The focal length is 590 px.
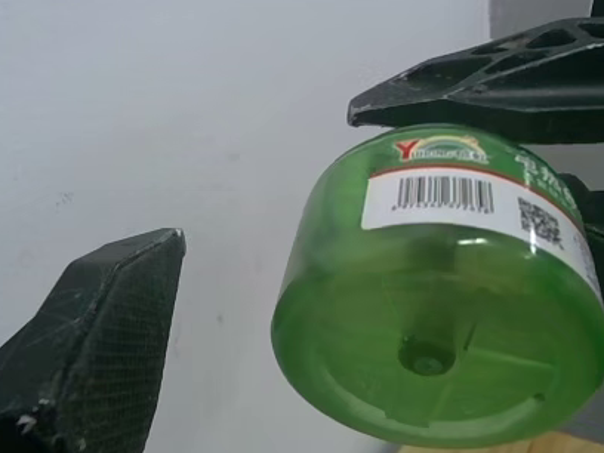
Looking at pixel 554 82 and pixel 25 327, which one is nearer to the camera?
pixel 25 327

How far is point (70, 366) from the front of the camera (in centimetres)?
6.4

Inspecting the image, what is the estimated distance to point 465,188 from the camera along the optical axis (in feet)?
0.26

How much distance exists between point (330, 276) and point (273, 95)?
25.4cm

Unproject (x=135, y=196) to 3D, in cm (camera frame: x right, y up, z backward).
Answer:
(-6.8, 1.3, -24.2)

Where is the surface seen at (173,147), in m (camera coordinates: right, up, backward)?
(-0.057, 0.035, -0.259)

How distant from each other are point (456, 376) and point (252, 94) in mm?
241

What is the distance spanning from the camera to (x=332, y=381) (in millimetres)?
92

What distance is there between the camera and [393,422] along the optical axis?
0.10m

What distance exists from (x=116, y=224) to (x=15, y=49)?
0.07 m

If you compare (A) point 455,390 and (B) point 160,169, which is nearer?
(A) point 455,390

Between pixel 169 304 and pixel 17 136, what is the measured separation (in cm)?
13.2

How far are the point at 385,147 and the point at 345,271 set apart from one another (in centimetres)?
2.3

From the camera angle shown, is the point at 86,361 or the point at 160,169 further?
the point at 160,169

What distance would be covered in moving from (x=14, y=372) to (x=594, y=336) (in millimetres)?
71

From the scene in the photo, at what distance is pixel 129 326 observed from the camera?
7.8cm

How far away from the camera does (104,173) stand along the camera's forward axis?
0.748ft

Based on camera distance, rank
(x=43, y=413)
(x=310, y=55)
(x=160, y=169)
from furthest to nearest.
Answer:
1. (x=310, y=55)
2. (x=160, y=169)
3. (x=43, y=413)

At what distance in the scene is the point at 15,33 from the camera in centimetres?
19.4

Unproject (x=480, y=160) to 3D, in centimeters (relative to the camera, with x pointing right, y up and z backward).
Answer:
(2.6, 1.0, -8.5)

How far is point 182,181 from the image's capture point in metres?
0.27

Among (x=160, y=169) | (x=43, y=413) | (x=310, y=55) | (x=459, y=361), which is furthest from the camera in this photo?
(x=310, y=55)

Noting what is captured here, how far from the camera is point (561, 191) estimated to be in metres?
0.09
